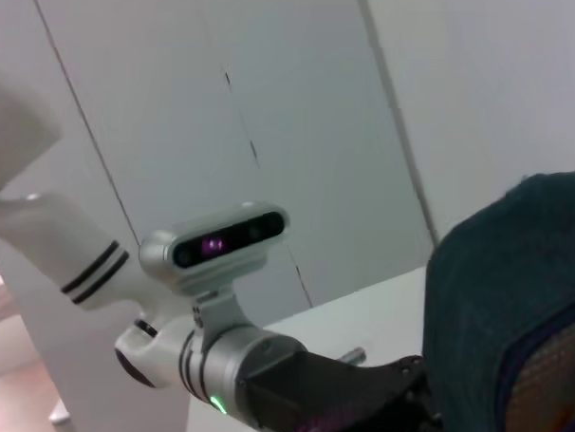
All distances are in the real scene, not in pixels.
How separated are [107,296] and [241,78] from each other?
2.815ft

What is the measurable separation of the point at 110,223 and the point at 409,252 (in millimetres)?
695

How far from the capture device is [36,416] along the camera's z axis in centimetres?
262.6

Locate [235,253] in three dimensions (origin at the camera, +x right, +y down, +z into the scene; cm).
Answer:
(-3.3, 2.4, 37.2)

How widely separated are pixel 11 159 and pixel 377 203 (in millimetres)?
956

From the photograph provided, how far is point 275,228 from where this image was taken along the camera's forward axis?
15.13 inches

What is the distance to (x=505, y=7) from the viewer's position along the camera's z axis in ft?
2.44

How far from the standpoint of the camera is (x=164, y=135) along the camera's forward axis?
4.130 feet

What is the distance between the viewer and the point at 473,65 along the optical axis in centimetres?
87.2

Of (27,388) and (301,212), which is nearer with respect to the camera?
(301,212)

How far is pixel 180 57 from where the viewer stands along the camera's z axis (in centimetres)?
121.5

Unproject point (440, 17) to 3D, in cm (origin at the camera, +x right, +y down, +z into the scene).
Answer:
(24.5, -31.7, 91.9)

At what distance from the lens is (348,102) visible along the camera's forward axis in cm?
124.2

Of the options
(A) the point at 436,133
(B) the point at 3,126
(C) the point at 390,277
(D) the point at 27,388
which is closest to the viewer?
(B) the point at 3,126

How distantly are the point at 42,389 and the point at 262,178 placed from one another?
2.19m

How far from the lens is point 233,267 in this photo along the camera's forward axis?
37.5 cm

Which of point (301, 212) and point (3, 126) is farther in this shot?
point (301, 212)

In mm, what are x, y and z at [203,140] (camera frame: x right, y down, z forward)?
(-184, -166, 1263)

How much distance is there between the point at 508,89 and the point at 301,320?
43.7cm

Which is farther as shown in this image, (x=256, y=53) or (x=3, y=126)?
(x=256, y=53)

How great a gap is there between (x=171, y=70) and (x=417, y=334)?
33.76 inches

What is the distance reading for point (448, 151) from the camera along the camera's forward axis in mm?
1070

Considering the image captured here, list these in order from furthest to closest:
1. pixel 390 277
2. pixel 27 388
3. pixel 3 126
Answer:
pixel 27 388, pixel 390 277, pixel 3 126
